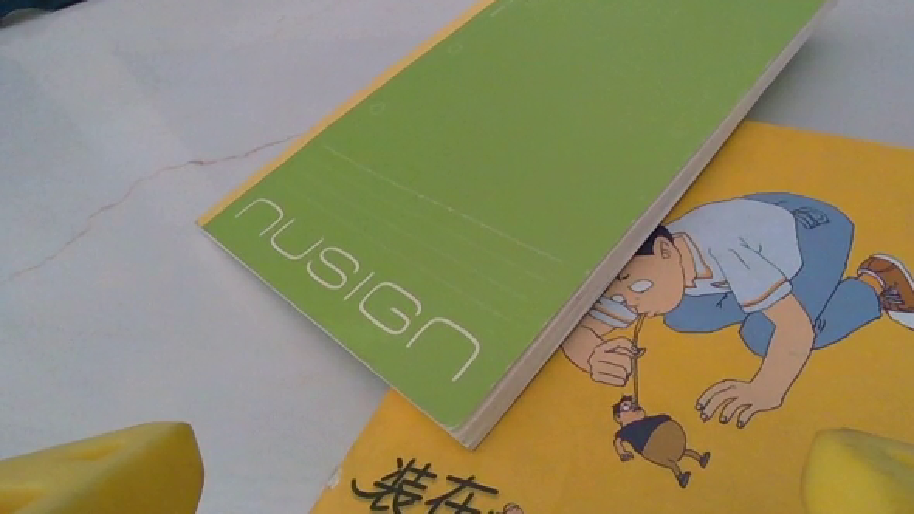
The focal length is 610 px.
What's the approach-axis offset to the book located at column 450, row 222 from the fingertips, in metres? About 0.105 metres.
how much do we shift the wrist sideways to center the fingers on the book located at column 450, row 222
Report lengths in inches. Left 0.6 inches.
